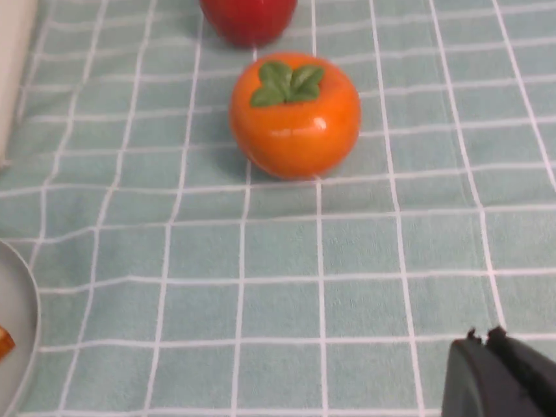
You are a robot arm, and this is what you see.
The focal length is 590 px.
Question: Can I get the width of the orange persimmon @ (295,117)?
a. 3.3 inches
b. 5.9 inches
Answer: a.

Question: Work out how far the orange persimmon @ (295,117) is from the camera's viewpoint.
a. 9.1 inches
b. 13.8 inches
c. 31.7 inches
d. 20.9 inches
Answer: b.

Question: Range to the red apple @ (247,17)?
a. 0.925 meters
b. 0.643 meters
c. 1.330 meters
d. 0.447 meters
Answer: d.

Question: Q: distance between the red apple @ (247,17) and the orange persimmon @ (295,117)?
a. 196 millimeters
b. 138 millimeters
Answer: b.

